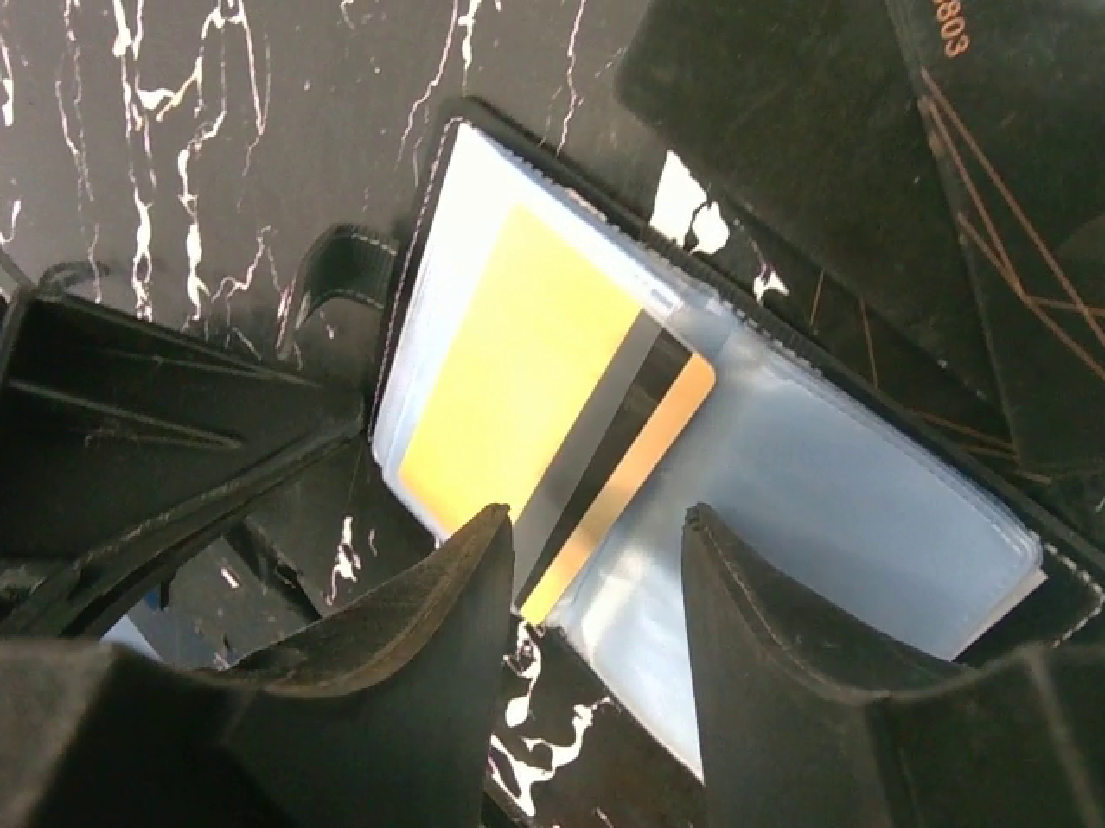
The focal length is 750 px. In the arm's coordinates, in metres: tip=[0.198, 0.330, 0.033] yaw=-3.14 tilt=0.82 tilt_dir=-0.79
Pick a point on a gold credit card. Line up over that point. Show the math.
Gold credit card: pixel (569, 391)
Where the gripper would land: (620, 501)
Gap right in the image ≈ -0.012 m
Gap up in the image ≈ 0.023 m
Image right, in the arm's axes = (cos(yaw), sin(yaw)) = (cos(-3.14), sin(-3.14)) = (-1.000, -0.002)
Image up, in the arm's axes = (-sin(yaw), cos(yaw)) = (0.002, -1.000)
Move = gap right × image right + gap up × image up = -0.012 × (-1.000, -0.002) + 0.023 × (0.002, -1.000) = (0.012, -0.023) m
New position = tip + move = (0.198, 0.330) + (0.012, -0.023) = (0.210, 0.307) m
Length of the move = √(0.012² + (-0.023)²) = 0.026 m
Lined up to begin with (within 0.02 m)? 0.026 ≥ 0.02, so no
